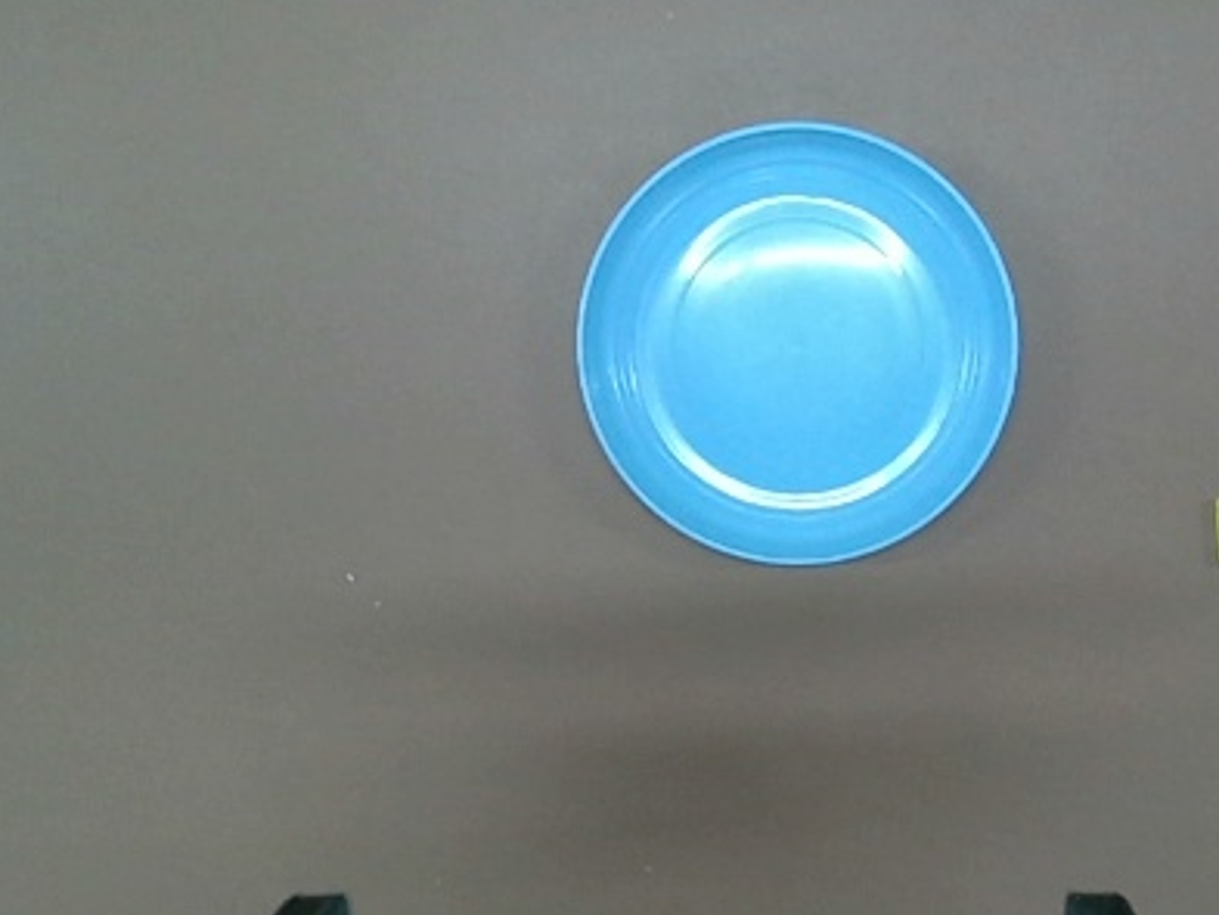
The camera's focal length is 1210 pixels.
Q1. What would you say the width of the blue plate at x=795, y=311 is in centimetres?
A1. roughly 19.7 centimetres

Q2. Find the distance between the blue plate at x=795, y=311 and the camera. Give it in centimetres.
A2. roughly 55.5 centimetres

